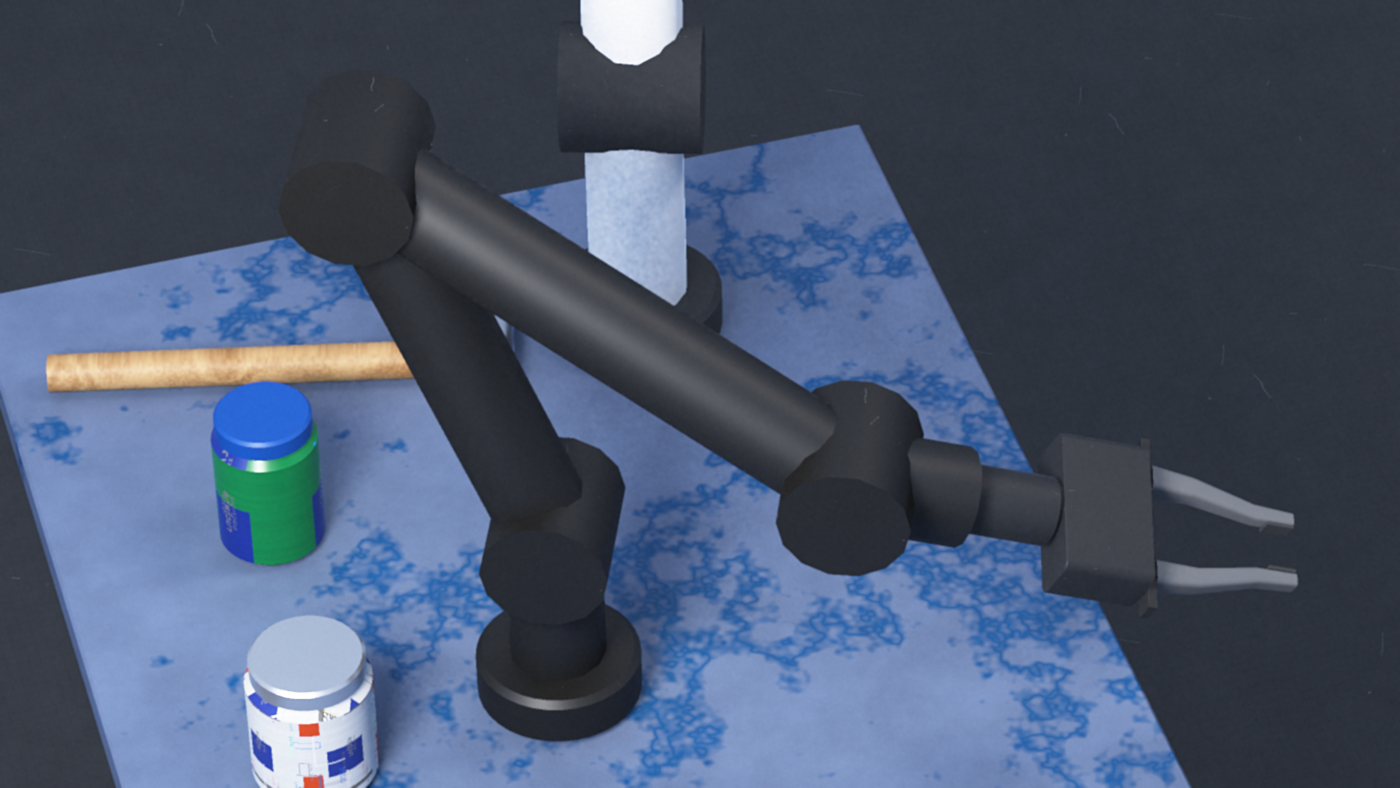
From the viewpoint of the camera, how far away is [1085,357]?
4871 millimetres

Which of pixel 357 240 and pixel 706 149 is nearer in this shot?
pixel 357 240

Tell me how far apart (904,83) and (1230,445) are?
0.550 meters

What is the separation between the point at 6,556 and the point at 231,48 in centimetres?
68.2

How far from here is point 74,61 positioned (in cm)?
519.8

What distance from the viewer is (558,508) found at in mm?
3451

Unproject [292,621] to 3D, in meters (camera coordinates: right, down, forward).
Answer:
(-0.245, 0.137, 3.489)

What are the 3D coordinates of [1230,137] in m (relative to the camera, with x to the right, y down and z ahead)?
(0.466, -0.225, 5.088)

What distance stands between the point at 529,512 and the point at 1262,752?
1.217m

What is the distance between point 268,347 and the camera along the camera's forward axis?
3.789 meters

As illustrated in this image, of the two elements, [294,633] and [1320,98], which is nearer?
[294,633]

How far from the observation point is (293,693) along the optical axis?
11.294 feet

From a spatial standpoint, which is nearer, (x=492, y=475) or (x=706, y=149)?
(x=492, y=475)

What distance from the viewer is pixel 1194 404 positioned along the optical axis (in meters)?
4.824

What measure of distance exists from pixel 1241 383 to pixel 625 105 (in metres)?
1.290

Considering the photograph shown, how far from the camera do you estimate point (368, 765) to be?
11.493ft

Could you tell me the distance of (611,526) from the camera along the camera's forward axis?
347.9cm
